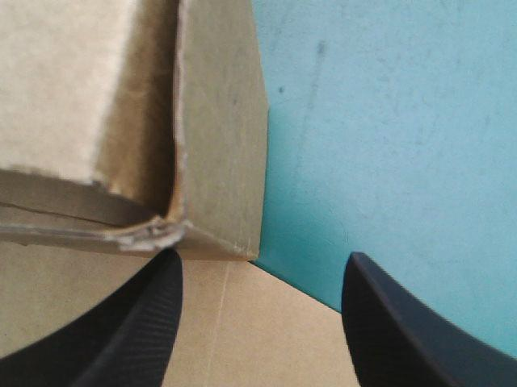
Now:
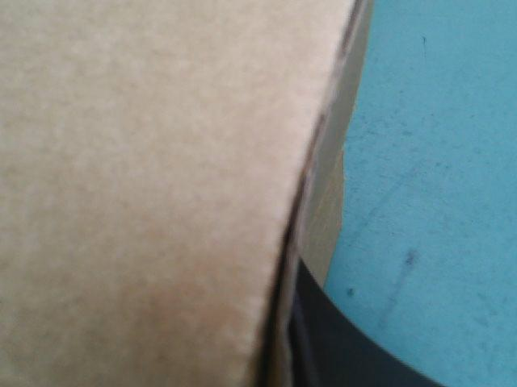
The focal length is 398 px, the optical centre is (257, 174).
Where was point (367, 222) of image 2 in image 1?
[281, 30]
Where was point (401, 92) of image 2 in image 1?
out of view
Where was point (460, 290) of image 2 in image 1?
[364, 60]
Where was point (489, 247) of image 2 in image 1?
[379, 19]
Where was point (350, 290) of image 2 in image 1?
[280, 89]
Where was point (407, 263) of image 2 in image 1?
[319, 53]
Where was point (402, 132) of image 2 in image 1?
out of view
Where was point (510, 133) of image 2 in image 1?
out of view
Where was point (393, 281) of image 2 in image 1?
[312, 71]
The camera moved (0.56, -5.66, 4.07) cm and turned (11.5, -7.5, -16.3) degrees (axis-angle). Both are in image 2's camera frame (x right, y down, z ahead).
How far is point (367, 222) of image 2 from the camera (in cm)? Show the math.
In image 1: (281, 30)
Lens distortion: small
With the camera's turn undone = (281, 30) rotated by (-11.5, 7.5, 16.3) degrees = (359, 131)
Disparity in y = 131 − 222 = -91 px
Pixels from centre = 131 − 174 = -43 px
Depth = (focal length × move down − pixels from centre × move ahead) / disparity = (398 × (-5.66) − (-43) × 4.07) / (-91) = (-2252.68 − (-175.01)) / (-91) = -2077.67 / (-91) = 22.8 cm
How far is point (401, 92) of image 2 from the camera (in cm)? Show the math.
In image 1: out of view, so can't triangulate
Depth by eye ≈ 25.2 cm
